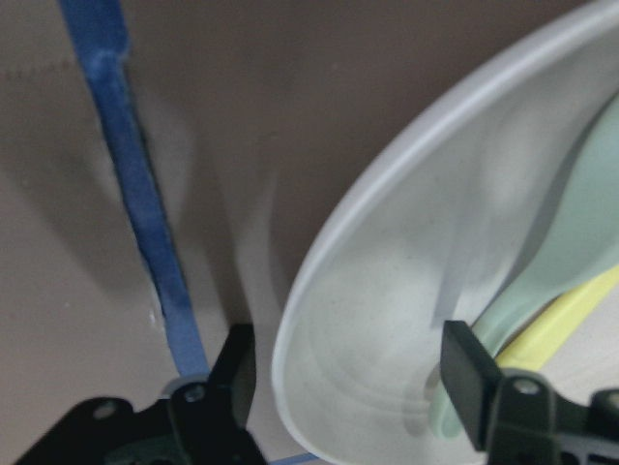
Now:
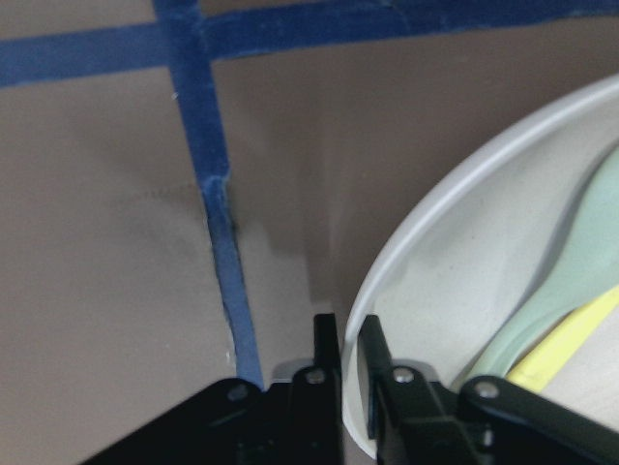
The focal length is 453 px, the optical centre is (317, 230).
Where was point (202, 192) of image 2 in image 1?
[88, 76]
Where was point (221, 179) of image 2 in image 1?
[116, 57]
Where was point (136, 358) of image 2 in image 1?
[26, 322]
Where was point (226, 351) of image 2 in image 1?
[150, 311]
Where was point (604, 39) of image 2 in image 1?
out of view
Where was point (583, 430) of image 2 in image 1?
on the gripper
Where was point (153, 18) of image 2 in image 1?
out of view
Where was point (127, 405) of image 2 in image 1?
[24, 380]
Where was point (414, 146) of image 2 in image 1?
[406, 24]
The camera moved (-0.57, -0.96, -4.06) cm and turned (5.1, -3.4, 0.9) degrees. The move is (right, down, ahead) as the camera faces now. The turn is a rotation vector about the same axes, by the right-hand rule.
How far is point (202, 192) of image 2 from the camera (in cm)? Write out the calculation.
Match in image 1: (88, 76)
Lens distortion: small
Corrected for the turn = (88, 76) rotated by (-5.1, 3.4, -0.9) degrees = (124, 126)
Shift in x = 124 - 202 = -78 px
Pixels from centre = 124 - 317 = -193 px
Depth = (focal length * move right - pixels from centre * move ahead) / shift = (453 * (-0.57) - (-193) * (-4.06)) / (-78) = (-258.21 - 783.58) / (-78) = -1041.79 / (-78) = 13.4 cm
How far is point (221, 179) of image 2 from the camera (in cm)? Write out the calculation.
Match in image 1: (116, 57)
Lens distortion: small
Corrected for the turn = (116, 57) rotated by (-5.1, 3.4, -0.9) degrees = (150, 108)
Shift in x = 150 - 221 = -71 px
Pixels from centre = 150 - 317 = -167 px
Depth = (focal length * move right - pixels from centre * move ahead) / shift = (453 * (-0.57) - (-167) * (-4.06)) / (-71) = (-258.21 - 678.02) / (-71) = -936.23 / (-71) = 13.2 cm
